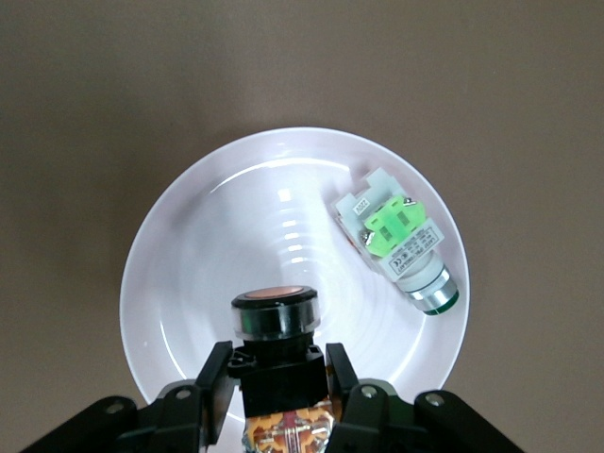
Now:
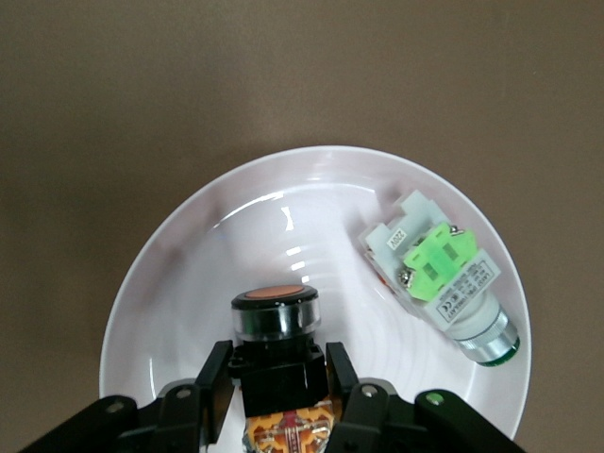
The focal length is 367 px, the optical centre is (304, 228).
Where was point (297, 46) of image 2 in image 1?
[289, 41]
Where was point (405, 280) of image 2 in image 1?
[365, 239]
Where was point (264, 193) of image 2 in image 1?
[255, 164]
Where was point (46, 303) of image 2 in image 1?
[77, 244]
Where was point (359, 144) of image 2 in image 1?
[337, 127]
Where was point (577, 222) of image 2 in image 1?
[522, 203]
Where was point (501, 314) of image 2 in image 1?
[444, 271]
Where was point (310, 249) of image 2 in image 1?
[292, 212]
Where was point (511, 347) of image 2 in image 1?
[452, 298]
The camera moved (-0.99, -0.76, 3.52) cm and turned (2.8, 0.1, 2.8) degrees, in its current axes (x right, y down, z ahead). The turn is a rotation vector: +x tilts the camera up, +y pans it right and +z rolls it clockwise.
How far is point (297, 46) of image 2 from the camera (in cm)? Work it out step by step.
In image 1: (289, 41)
Lens distortion: small
Without the rotation = (289, 41) rotated by (-2.8, -0.1, -2.8) degrees = (280, 64)
Shift in y = 64 - 46 = 18 px
Pixels from centre = 64 - 228 = -164 px
Depth = (focal length * move down - pixels from centre * move ahead) / shift = (367 * (-0.76) - (-164) * 3.52) / 18 = (-278.92 - (-577.28)) / 18 = 298.36 / 18 = 16.6 cm
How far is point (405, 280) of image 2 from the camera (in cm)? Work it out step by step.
In image 1: (365, 239)
Lens distortion: small
Without the rotation = (365, 239) rotated by (-2.8, -0.1, -2.8) degrees = (365, 254)
Shift in x = 365 - 405 = -40 px
Pixels from centre = 365 - 304 = 61 px
Depth = (focal length * move right - pixels from centre * move ahead) / shift = (367 * (-0.99) - 61 * 3.52) / (-40) = (-363.33 - 214.72) / (-40) = -578.05 / (-40) = 14.5 cm
